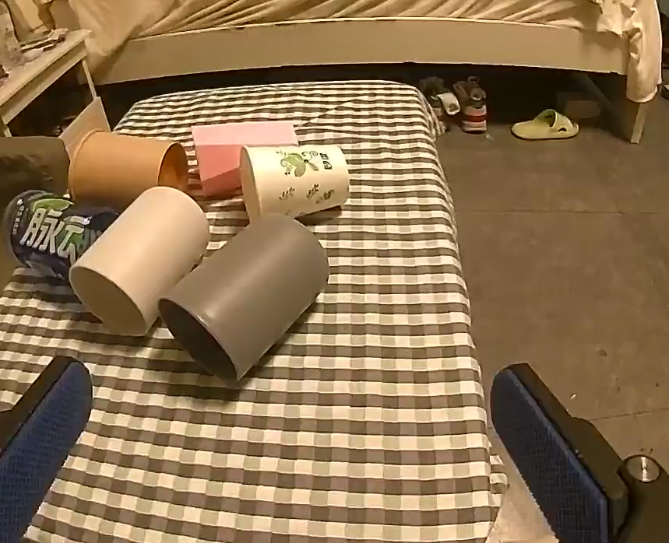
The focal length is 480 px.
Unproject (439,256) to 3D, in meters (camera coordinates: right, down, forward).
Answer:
(0.084, -0.011, 0.378)

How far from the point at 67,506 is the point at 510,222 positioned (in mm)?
1143

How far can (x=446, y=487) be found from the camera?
25.1cm

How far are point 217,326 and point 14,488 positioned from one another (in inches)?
7.80

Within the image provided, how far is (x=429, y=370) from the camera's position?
307mm

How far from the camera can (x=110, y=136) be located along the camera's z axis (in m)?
0.39

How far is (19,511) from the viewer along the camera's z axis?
6.7 centimetres

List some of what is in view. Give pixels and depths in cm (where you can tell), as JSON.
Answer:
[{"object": "blue-labelled water bottle", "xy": [53, 239]}, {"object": "checked table", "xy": [279, 449], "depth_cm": 27.4}, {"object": "grey cup", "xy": [248, 293], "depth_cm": 28.1}, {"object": "white cup", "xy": [139, 270], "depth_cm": 30.3}, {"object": "pink box", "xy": [216, 158], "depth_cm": 41.6}, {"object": "tan cup", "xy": [127, 169], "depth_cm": 37.2}]

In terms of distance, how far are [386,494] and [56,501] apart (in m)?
0.20

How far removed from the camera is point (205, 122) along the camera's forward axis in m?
0.55

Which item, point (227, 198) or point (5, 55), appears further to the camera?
point (5, 55)

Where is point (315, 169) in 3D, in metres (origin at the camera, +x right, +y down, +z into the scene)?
(-0.015, -0.082, 0.383)

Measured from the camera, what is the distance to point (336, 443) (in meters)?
0.28

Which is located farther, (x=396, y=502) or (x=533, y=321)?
(x=533, y=321)

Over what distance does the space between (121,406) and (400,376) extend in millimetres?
187

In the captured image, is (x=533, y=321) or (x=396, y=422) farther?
(x=533, y=321)

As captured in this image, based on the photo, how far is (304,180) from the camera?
1.244ft

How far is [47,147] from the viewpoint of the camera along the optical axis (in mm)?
720
